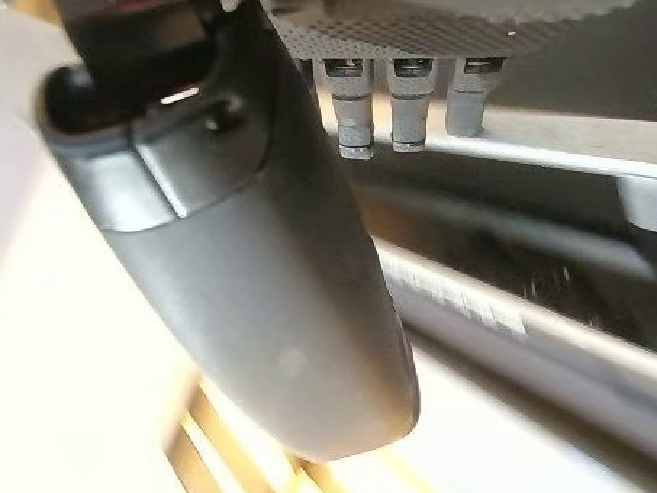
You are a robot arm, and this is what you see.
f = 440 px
What's the z-distance of the point at column 215, row 229 from the camera? Use m. Tell me briefly.
0.081 meters.

The point at column 221, row 5 from the point at column 356, row 319, distance? Use m. Tell me briefly.
roughly 0.065 meters

Seen from the camera, which is farther off, the point at column 356, row 319 or the point at column 276, row 65? Answer in a sentence.
I'd go with the point at column 356, row 319.

i need the depth for the point at column 519, row 0
Use m. Answer in a sentence.
The camera is 0.069 meters from the point at column 519, row 0.

What is the direct line distance between the point at column 276, row 65 and the point at column 456, row 23? Use m. Tell me briefly.
roughly 0.037 meters

Please report the distance between the lens and the point at column 221, row 5. Use m. Answer in a sentence.
It's about 0.065 meters away.

For the log: distance between the point at column 215, row 229 and the point at column 348, row 353? Use m. Tell me briefly.
Somewhere around 0.042 meters.

